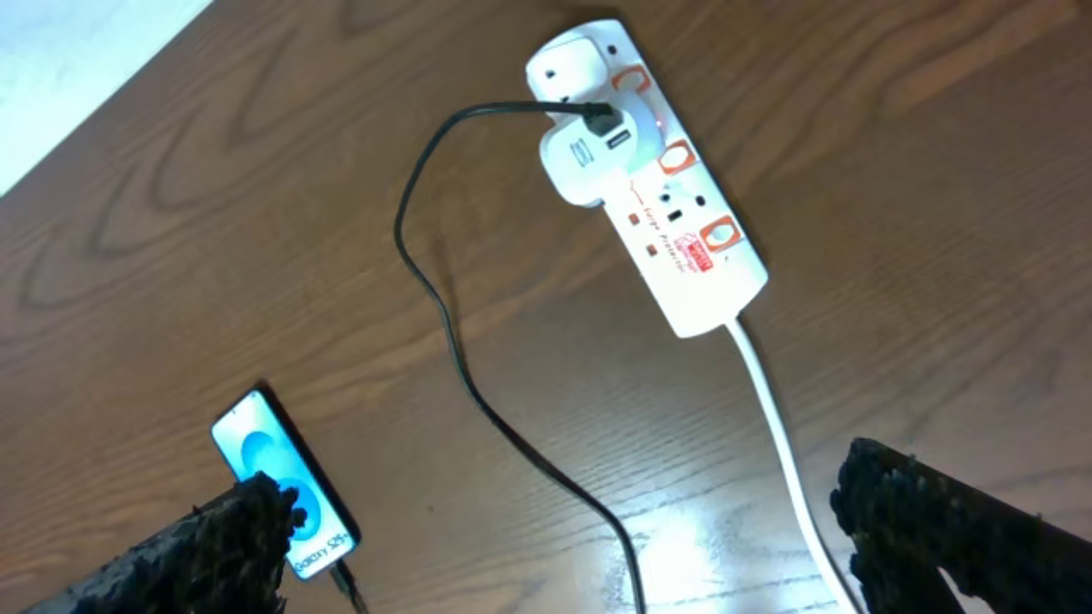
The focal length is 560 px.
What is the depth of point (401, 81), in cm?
41.0
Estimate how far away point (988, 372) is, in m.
0.316
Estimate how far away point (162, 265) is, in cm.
49.3
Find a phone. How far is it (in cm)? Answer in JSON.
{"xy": [256, 435], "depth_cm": 46.7}
